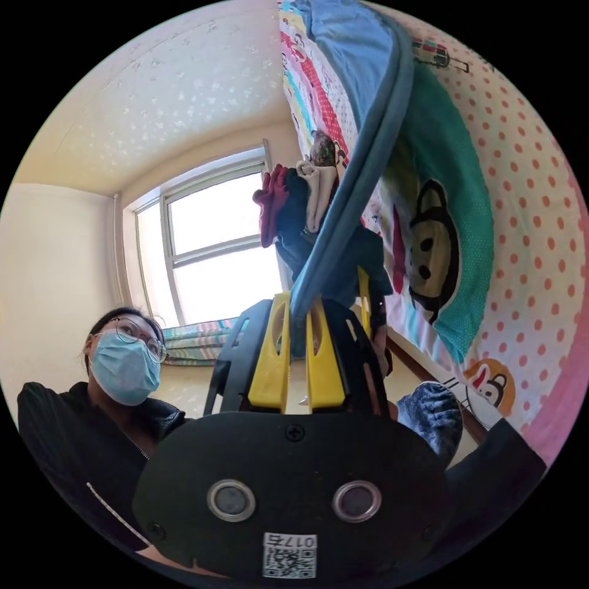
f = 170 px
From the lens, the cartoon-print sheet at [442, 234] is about 0.5 ft away.
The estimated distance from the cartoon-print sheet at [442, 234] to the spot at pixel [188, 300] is 6.2 ft.
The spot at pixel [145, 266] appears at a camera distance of 5.1 ft.
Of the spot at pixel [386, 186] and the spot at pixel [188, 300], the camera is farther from the spot at pixel [188, 300].
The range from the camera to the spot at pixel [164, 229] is 4.6 ft.
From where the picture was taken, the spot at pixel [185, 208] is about 4.5 ft away.
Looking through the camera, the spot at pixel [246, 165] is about 3.9 ft away.
